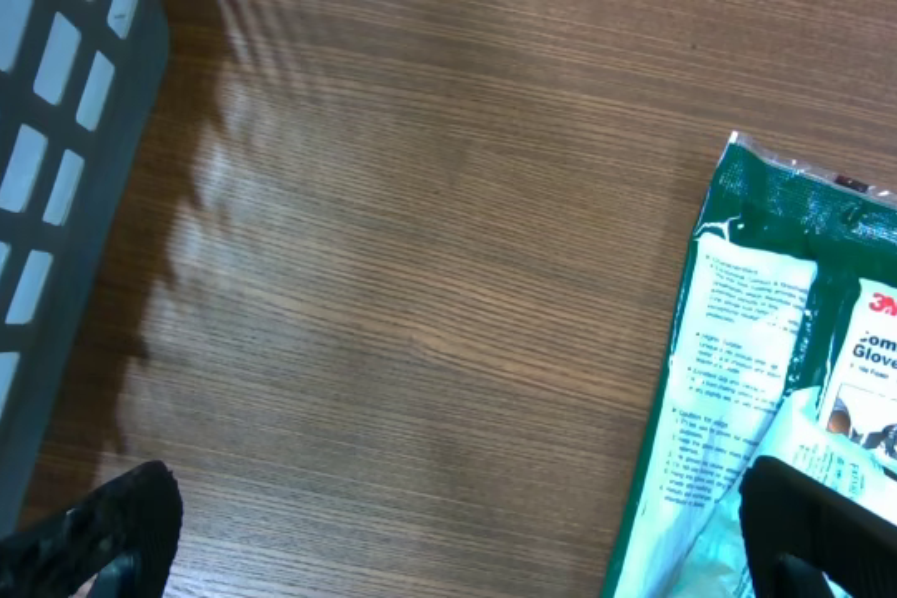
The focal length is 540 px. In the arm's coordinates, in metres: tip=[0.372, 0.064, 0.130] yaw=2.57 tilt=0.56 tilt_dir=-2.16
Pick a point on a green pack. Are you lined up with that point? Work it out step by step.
Green pack: pixel (834, 276)
Going straight down, the gripper lands at: (449, 411)
Offset right in the image ≈ 0.166 m
Offset up in the image ≈ 0.060 m
Image right, in the arm's axes = (cos(yaw), sin(yaw)) = (cos(2.57), sin(2.57)) = (-0.841, 0.541)
Image up, in the arm's axes = (-sin(yaw), cos(yaw)) = (-0.541, -0.841)
Move = offset right × image right + offset up × image up = 0.166 × (-0.841, 0.541) + 0.060 × (-0.541, -0.841) = (-0.172, 0.039) m
Target = tip + move = (0.372, 0.064) + (-0.172, 0.039) = (0.200, 0.103) m
Length of the move = √((-0.172)² + 0.039²) = 0.176 m
Lined up (within 0.02 m)? 0.176 ≥ 0.02, so no
